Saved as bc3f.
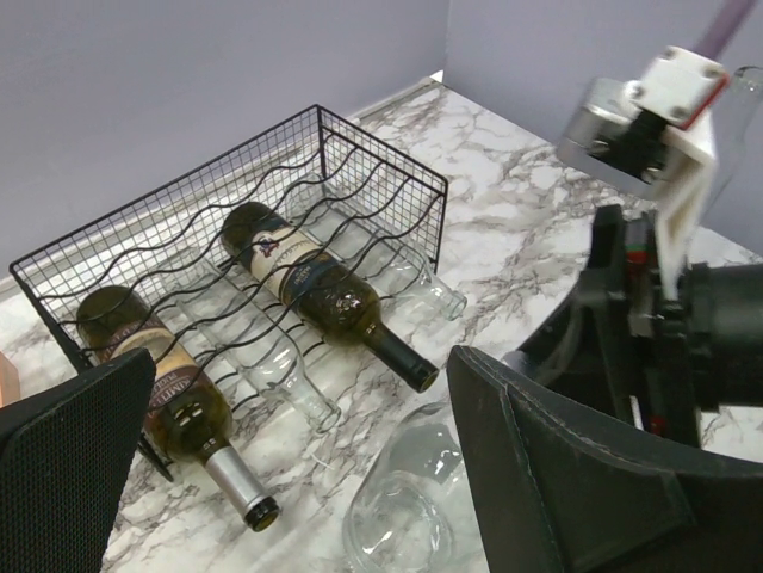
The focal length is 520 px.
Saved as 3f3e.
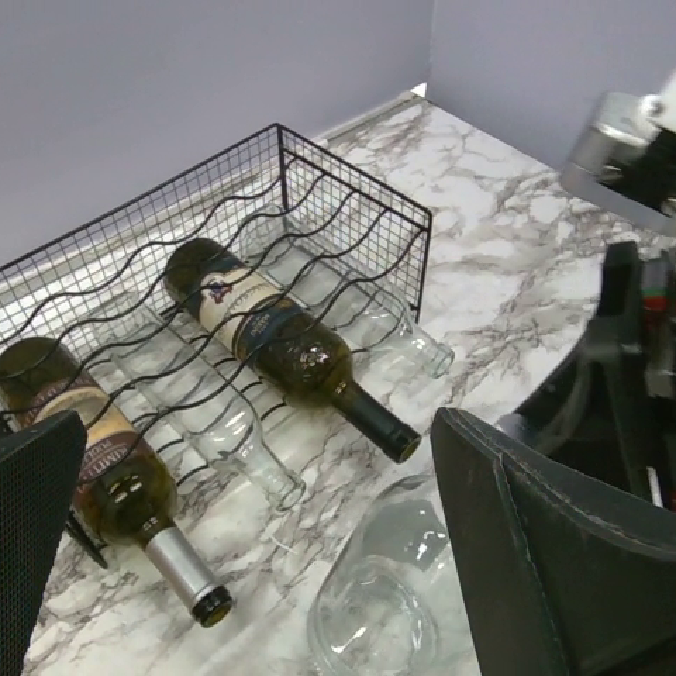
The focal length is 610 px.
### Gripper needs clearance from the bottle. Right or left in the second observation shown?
Right.

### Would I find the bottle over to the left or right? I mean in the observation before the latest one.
Left.

